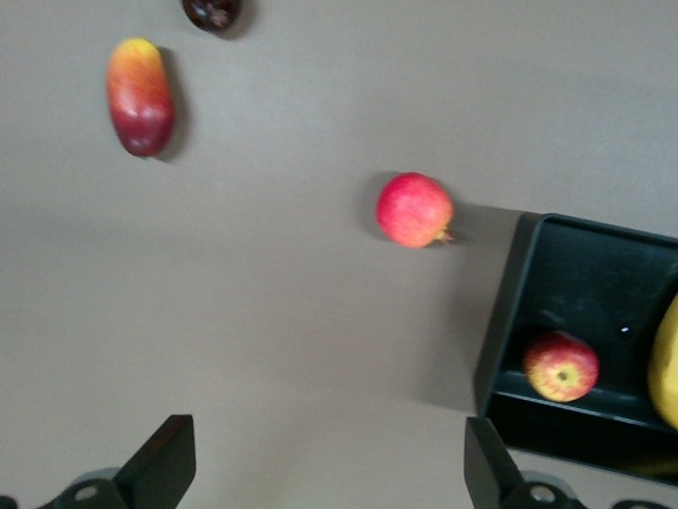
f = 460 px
Q1. How wide should I open the fingers to get around the pinkish-red fruit at (414, 209)?
A1. 0.078 m

Q2. Camera distance of the apple at (561, 366)?
A2. 0.477 m

Q3. Where along the depth axis is the pinkish-red fruit at (414, 209), counting from the camera?
A3. 0.452 m

Q4. Give me the depth of the box.
A4. 0.519 m

Q5. Not the pixel distance, the real one: how far is the box at (600, 282) from the apple at (561, 366)?
A5. 0.114 m

